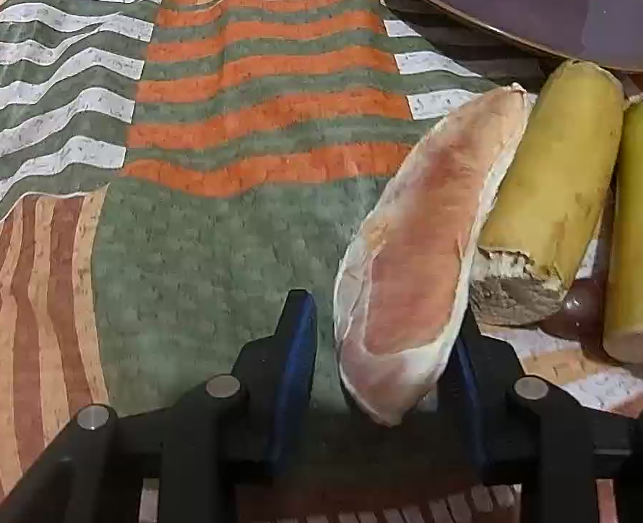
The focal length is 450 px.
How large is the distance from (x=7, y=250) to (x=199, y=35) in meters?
0.127

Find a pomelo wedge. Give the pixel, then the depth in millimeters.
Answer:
[422,252], 108 millimeters

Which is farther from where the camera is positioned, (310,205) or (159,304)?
(310,205)

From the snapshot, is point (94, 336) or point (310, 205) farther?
point (310, 205)

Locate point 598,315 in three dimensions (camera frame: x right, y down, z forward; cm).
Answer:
(8.5, 2.0, 11.9)

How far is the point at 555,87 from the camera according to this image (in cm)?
14.0

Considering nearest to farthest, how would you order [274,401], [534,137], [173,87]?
[274,401] < [534,137] < [173,87]

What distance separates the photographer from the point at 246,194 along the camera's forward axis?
0.491 ft

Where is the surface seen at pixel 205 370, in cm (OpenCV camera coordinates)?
(-3.0, 2.8, 10.9)

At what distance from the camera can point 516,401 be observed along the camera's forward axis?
0.075m

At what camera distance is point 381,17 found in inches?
7.21

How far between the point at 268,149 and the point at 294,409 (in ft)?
0.327

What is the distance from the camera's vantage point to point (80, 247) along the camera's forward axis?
0.123 metres

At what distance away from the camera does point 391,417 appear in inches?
3.64

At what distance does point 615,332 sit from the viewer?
0.103 m

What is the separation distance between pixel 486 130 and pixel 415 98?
0.183ft

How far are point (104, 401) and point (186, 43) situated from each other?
0.155 meters

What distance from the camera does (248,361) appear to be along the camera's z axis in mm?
94
